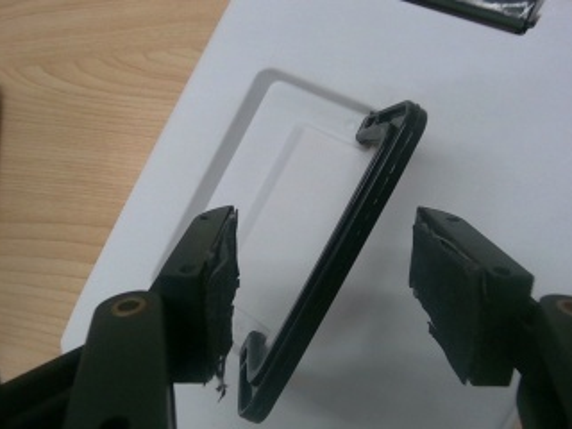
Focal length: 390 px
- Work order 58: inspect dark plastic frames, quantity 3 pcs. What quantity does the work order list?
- 3 pcs
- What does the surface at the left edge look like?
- Light wood grain
- Could you tell me how far apart the point at x=206, y=99 and the spot located at x=485, y=115 really are, in cm? Answer in a sentence.
- It's about 11.5 centimeters.
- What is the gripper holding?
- Nothing, its jaws are open
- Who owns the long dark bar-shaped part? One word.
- Unknown
